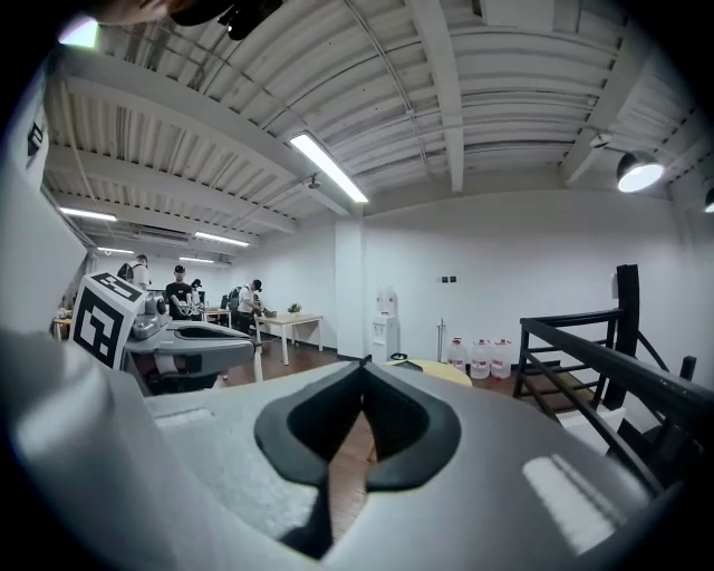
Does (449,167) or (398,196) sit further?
(398,196)

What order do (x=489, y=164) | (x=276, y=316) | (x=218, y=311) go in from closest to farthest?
(x=489, y=164), (x=276, y=316), (x=218, y=311)

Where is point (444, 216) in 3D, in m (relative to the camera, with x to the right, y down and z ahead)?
(1.158, -0.931, 2.170)

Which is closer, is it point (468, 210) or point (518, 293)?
point (518, 293)

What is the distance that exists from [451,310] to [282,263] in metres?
3.49

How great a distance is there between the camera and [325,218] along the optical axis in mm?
3074

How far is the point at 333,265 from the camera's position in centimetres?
297.0

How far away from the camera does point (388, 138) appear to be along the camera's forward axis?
1.48m

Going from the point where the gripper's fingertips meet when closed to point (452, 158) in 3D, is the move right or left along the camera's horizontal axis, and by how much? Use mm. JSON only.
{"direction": "right", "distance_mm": 942}

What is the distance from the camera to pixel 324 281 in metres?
3.05

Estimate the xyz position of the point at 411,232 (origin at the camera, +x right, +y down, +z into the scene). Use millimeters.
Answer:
(712, -739, 2393)

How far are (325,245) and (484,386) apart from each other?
323.2 centimetres

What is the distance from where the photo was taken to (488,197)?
187.0cm

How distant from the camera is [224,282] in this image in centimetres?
477.4

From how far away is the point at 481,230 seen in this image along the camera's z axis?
194.1 cm

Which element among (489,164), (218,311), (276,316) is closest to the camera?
(489,164)

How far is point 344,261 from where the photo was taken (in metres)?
2.66

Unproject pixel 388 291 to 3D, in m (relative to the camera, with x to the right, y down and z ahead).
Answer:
(0.358, 0.135, 2.328)

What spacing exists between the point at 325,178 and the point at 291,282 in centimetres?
225.3

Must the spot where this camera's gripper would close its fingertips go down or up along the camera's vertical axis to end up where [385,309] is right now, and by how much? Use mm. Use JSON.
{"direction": "down", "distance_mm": 334}

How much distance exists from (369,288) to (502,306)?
6.287 feet

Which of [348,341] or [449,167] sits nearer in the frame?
[449,167]

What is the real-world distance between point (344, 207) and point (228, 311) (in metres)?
3.79

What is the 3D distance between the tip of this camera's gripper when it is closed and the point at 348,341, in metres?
2.65

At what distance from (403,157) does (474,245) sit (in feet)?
4.83

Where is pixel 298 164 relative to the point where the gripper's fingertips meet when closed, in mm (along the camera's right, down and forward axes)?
(-750, -1426, 1544)

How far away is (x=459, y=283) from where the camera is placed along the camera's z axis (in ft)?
6.85
